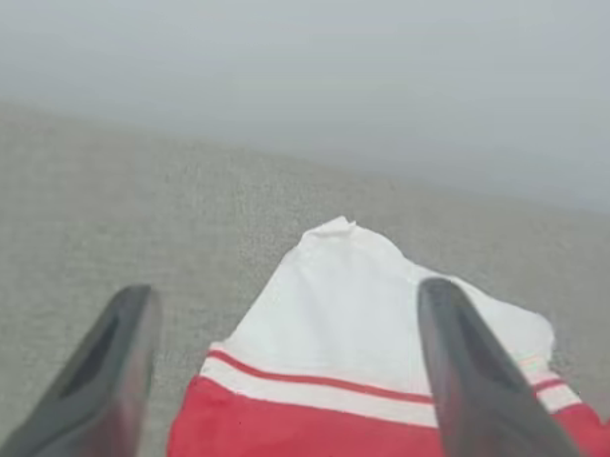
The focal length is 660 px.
[request] Need depth of the surface at (99, 100) from the camera.
a. 35.4 inches b. 23.0 inches
[reply] b
[request] What's the depth of the surface at (372, 441) in this frame?
a. 6.5 inches b. 10.4 inches
[reply] b
[request] Distance of the surface at (288, 230) from the lens?
a. 68.7 inches b. 31.5 inches c. 14.5 inches d. 149.8 inches
[reply] c
[request] How far away from the viewer does the surface at (585, 425) sit?
a. 6.2 inches b. 11.4 inches
[reply] b
